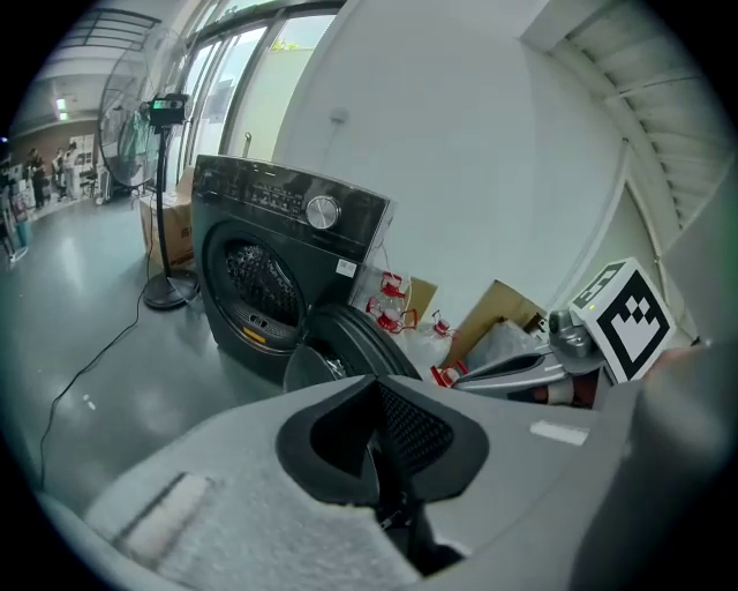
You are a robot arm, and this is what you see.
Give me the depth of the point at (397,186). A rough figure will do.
34 inches, roughly.
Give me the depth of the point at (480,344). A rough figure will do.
45 inches, roughly.
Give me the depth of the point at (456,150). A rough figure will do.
29 inches, roughly.
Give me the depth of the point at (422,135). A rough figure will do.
29 inches, roughly.
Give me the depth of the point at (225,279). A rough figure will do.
21 inches, roughly.
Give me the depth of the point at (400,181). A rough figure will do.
34 inches, roughly.
